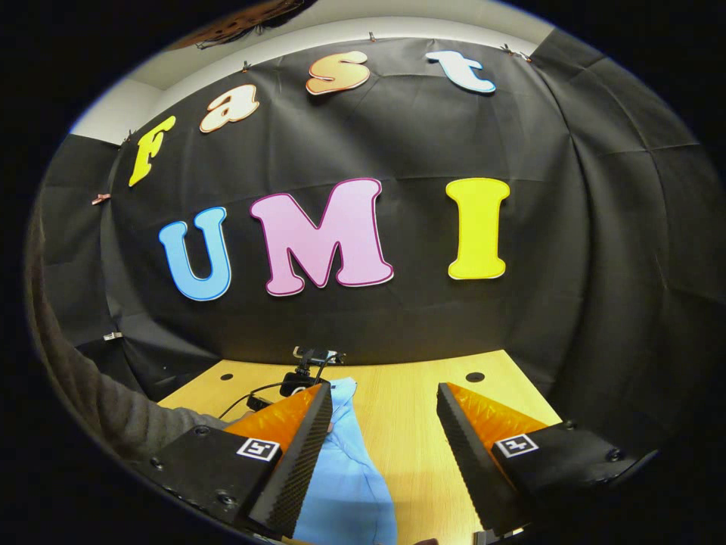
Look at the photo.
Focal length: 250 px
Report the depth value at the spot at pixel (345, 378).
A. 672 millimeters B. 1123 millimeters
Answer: A
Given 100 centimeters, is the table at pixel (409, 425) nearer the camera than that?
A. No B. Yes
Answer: B
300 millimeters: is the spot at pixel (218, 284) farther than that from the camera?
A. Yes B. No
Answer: A
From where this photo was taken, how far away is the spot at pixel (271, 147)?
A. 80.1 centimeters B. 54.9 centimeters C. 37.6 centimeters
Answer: B
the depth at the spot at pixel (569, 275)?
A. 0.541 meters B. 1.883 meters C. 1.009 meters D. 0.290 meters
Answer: A
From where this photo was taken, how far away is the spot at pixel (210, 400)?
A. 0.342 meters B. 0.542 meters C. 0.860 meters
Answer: B
